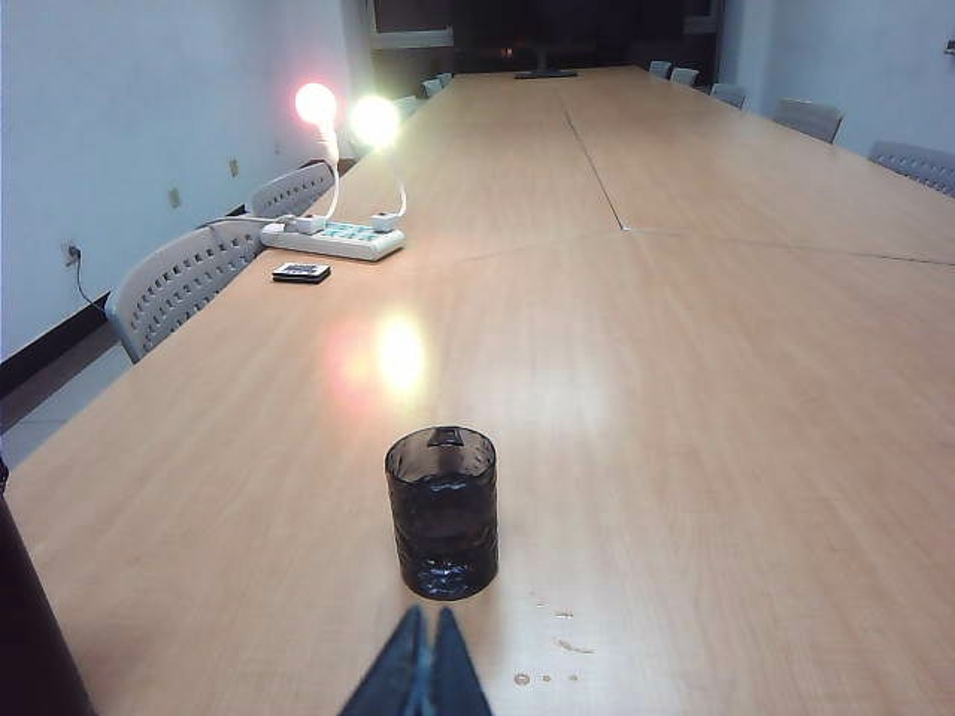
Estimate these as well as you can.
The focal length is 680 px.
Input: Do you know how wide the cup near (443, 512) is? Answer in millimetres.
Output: 74 millimetres
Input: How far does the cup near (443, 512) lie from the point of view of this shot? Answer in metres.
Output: 0.445 metres
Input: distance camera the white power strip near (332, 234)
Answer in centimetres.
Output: 126.4 centimetres
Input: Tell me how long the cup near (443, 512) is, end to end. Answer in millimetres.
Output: 121 millimetres
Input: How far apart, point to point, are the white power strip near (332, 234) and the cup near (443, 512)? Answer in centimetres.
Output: 91.9 centimetres
